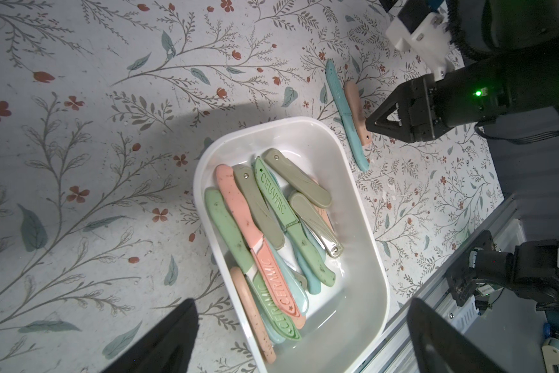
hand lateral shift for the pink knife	left 2 cm
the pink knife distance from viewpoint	22 cm
